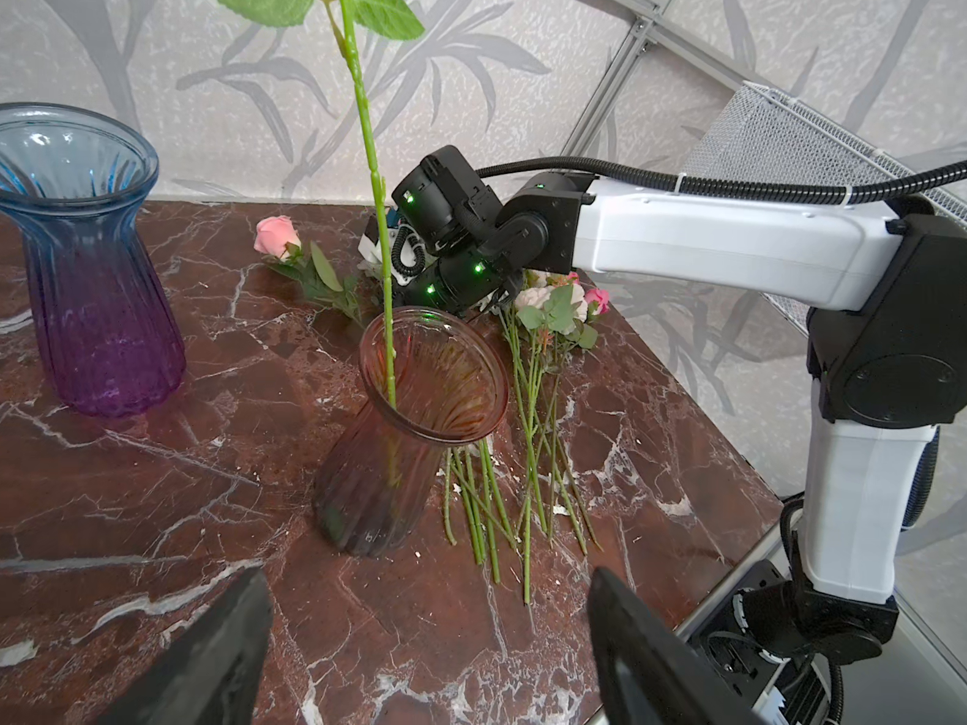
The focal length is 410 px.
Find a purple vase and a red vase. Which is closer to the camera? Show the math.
Purple vase: at (57, 163), depth ≈ 27.4 cm
Red vase: at (375, 478), depth ≈ 30.5 cm
Depths: 27.4 < 30.5
Closer to the camera: purple vase
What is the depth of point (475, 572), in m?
0.413
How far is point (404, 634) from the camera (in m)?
0.360
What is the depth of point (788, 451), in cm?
69.1
